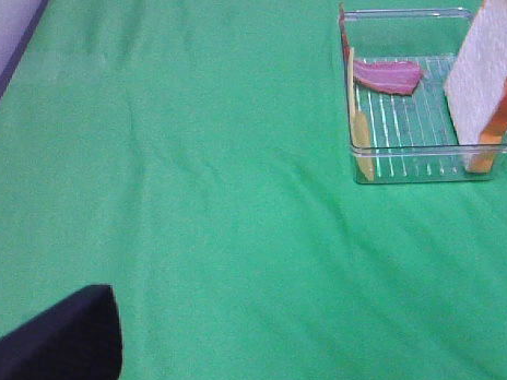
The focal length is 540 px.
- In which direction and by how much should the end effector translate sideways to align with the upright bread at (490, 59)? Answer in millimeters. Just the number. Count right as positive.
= +128
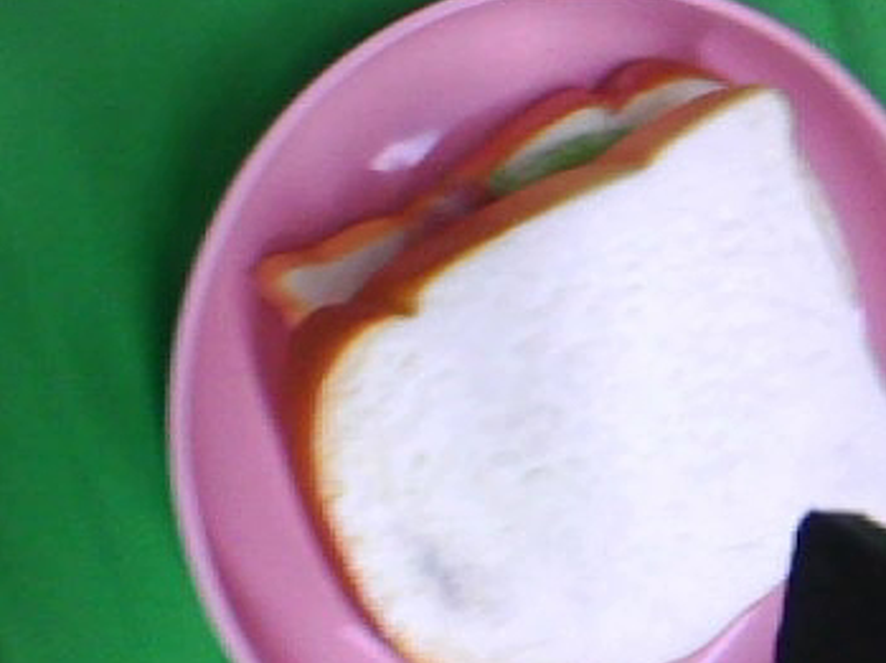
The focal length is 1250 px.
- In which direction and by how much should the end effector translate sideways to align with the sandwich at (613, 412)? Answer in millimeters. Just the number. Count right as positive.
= +78
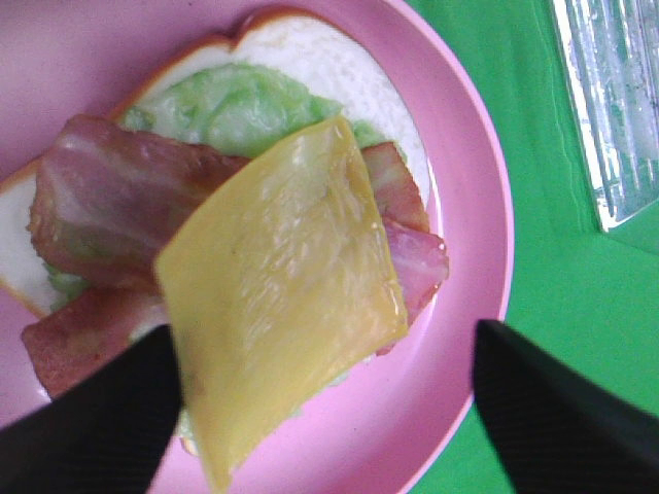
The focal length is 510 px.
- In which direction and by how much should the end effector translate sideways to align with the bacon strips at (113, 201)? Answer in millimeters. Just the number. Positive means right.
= -56
